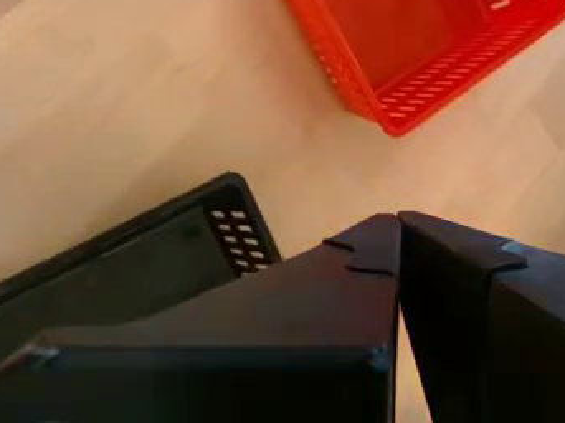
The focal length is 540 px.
the black basket located at (x=56, y=299) vertical displacement from fingertip boresight, wrist camera - Down 9.9 cm.
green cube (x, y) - Not found.
